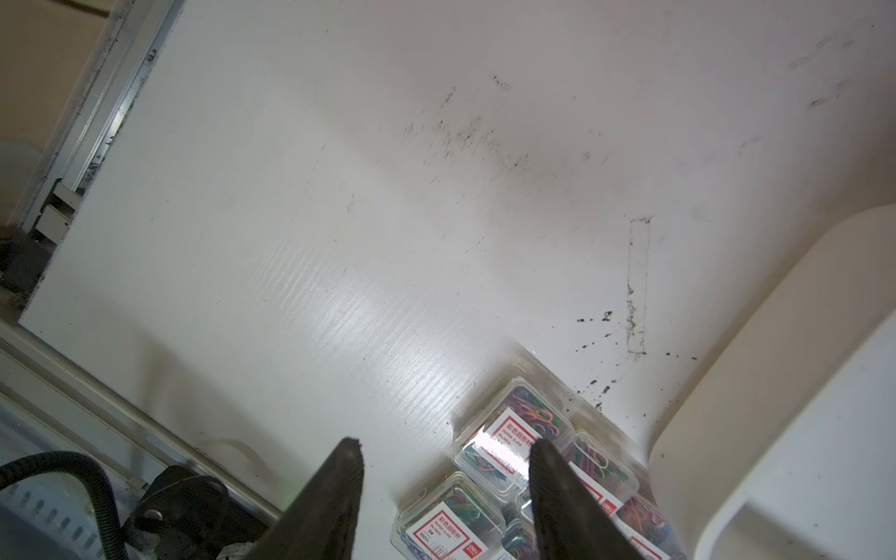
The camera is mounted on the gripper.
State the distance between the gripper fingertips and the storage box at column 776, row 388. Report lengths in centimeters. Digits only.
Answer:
17
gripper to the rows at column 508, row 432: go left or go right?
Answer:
right
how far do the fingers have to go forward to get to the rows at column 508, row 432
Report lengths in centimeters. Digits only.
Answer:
7
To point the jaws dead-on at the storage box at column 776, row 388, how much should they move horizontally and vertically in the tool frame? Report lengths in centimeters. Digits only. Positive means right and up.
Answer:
16, -2
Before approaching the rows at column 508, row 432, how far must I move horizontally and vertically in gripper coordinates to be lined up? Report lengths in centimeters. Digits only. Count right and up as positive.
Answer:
4, -8
